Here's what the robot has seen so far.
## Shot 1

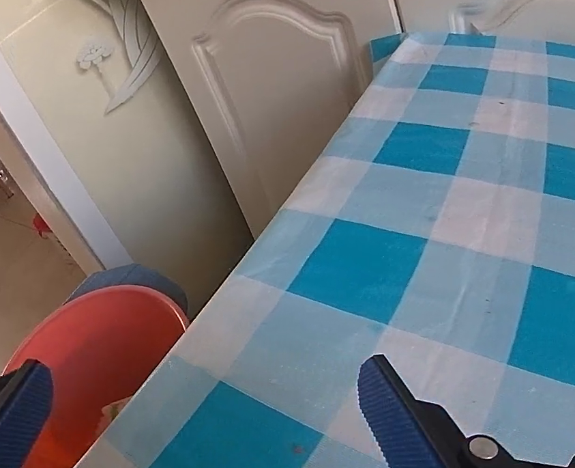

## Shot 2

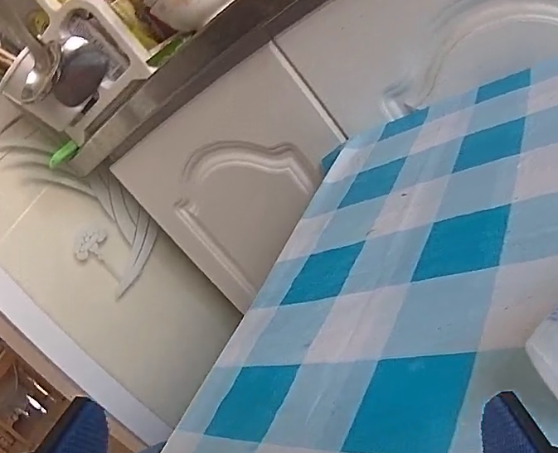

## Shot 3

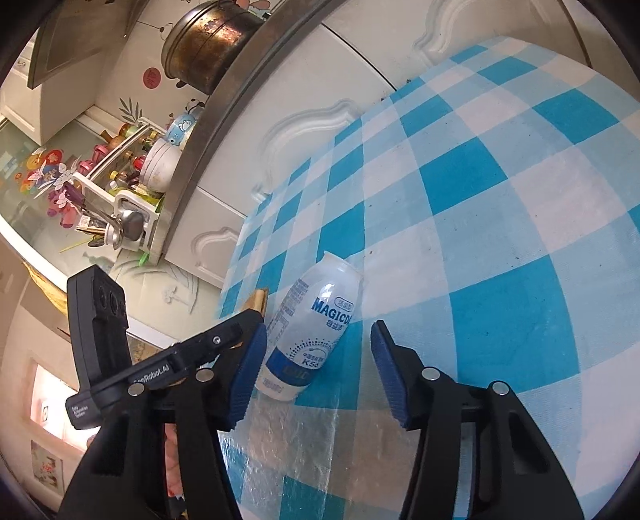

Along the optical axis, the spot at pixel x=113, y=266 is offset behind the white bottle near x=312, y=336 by 0.53 meters.
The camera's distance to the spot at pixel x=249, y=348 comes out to 0.09 meters.
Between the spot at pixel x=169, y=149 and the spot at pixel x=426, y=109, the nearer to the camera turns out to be the spot at pixel x=426, y=109.
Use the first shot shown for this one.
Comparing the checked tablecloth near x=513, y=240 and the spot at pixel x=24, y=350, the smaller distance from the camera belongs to the checked tablecloth near x=513, y=240.
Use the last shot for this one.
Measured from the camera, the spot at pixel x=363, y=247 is 0.18 meters away.
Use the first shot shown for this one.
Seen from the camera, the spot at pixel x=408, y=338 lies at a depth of 0.18 meters.
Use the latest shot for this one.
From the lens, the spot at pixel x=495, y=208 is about 0.11 meters away.
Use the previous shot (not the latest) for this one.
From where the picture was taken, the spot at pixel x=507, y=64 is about 0.43 meters away.
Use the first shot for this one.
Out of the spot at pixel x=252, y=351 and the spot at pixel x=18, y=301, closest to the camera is the spot at pixel x=252, y=351.
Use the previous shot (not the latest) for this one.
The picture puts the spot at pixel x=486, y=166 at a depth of 0.34 meters.
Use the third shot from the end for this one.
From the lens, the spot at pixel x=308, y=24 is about 0.50 meters away.
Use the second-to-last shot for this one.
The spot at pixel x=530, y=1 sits 0.38 meters from the camera.
